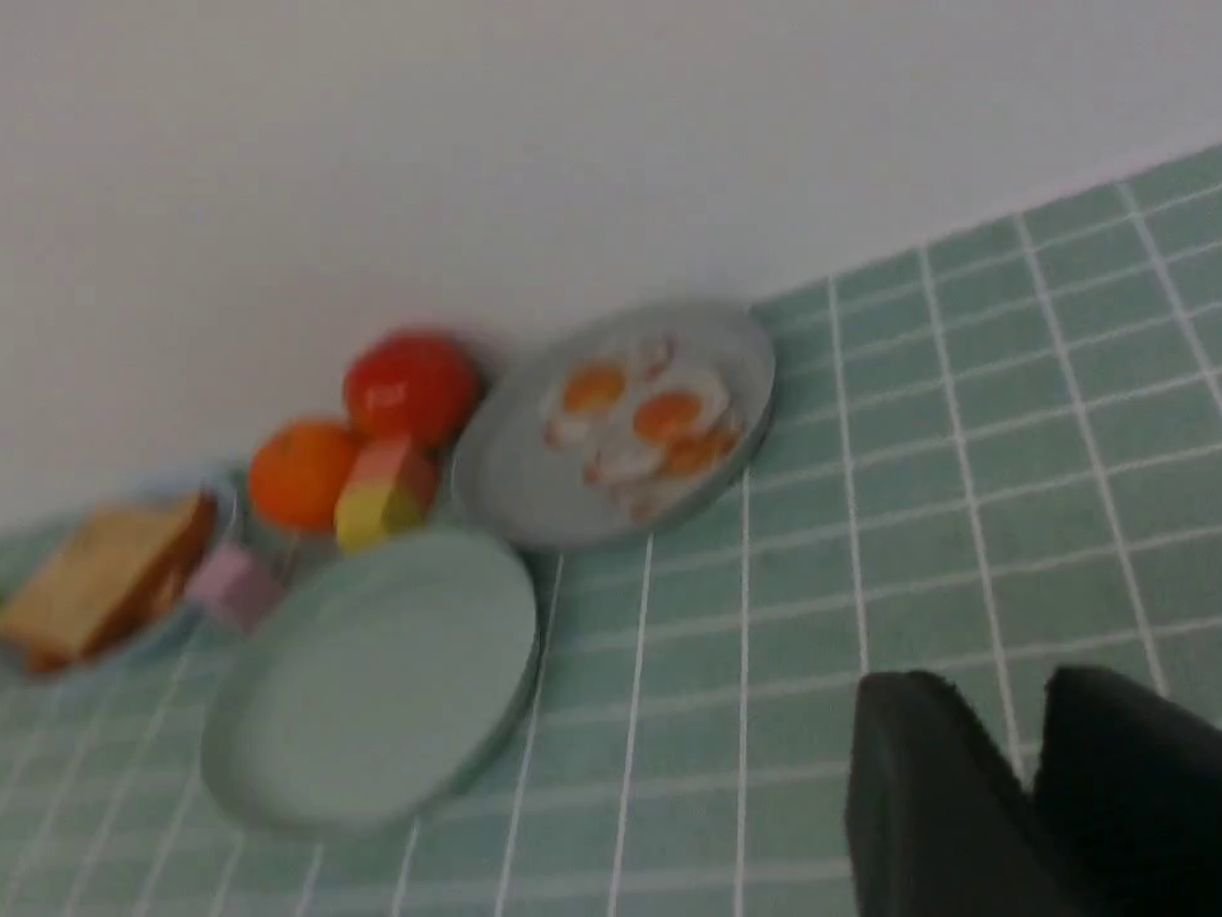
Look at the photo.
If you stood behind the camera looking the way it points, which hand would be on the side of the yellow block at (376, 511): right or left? left
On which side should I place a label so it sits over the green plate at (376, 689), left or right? left
